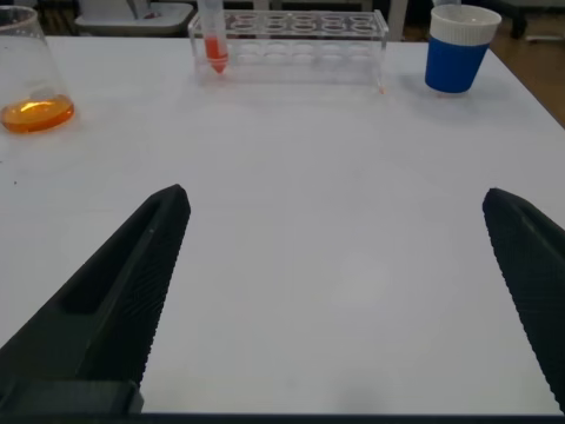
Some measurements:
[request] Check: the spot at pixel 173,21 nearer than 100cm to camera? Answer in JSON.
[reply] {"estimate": false}
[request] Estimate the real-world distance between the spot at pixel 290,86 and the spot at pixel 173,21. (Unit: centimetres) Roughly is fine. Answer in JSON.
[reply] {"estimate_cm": 187}
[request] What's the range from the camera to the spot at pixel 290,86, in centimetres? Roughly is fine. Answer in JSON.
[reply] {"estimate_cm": 50}
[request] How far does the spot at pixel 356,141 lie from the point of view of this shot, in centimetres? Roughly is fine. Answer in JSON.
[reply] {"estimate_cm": 41}
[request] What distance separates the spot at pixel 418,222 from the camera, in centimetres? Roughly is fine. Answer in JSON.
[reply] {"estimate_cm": 31}
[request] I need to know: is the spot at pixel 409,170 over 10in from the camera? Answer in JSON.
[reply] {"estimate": true}
